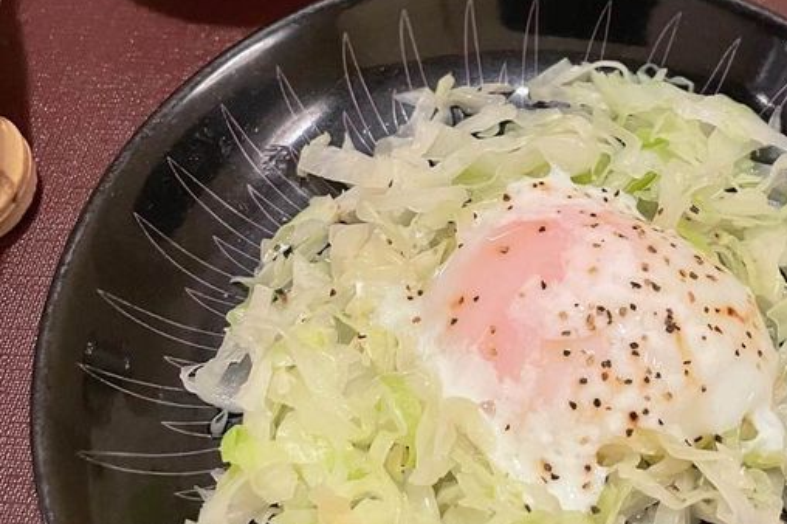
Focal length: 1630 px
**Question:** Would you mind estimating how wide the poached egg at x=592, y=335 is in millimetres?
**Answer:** Approximately 64 millimetres.

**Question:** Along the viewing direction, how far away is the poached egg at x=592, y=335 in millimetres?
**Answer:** Approximately 293 millimetres.

